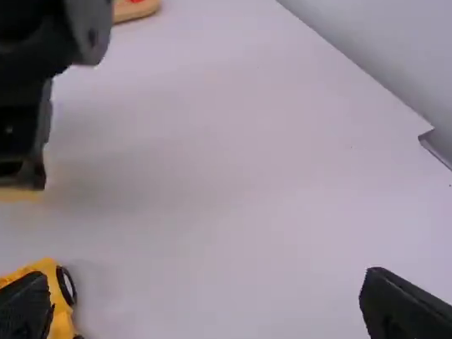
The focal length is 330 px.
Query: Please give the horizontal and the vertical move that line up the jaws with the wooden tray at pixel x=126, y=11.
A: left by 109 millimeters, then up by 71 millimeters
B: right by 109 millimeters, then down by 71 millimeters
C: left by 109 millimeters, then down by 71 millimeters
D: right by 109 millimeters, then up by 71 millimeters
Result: A: left by 109 millimeters, then up by 71 millimeters
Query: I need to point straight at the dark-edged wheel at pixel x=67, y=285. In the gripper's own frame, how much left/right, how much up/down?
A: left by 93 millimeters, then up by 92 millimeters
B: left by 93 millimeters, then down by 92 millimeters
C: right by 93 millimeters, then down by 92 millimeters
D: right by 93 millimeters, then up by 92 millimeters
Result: B: left by 93 millimeters, then down by 92 millimeters
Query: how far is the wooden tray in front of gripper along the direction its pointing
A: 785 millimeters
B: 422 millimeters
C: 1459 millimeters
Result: B: 422 millimeters
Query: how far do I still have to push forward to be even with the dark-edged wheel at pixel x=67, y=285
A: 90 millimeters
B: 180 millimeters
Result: A: 90 millimeters
